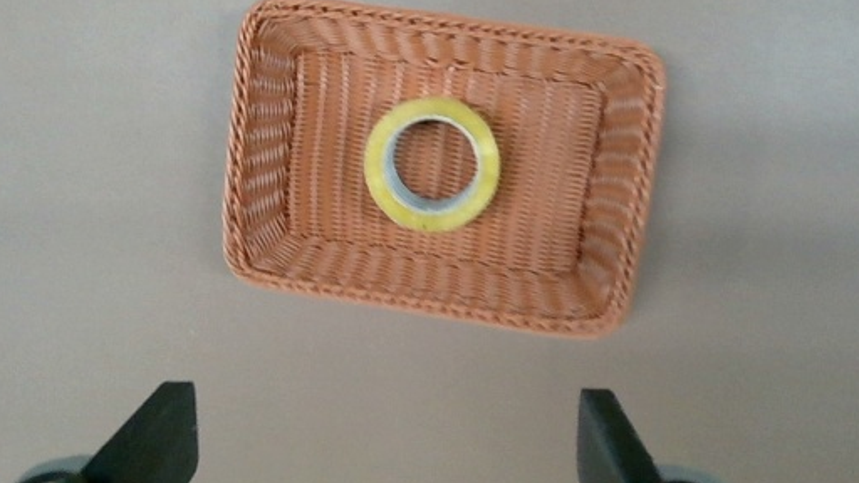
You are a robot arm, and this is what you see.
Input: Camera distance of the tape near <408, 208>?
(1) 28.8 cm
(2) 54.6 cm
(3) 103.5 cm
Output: 2
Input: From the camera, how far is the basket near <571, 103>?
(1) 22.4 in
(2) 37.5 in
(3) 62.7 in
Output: 1
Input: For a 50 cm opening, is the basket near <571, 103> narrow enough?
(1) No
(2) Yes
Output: 2
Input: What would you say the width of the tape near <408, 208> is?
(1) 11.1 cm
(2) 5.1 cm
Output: 1
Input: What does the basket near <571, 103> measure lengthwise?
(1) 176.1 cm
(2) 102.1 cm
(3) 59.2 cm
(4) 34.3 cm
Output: 4
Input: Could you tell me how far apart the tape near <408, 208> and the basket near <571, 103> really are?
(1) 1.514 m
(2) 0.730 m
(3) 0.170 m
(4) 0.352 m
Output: 3
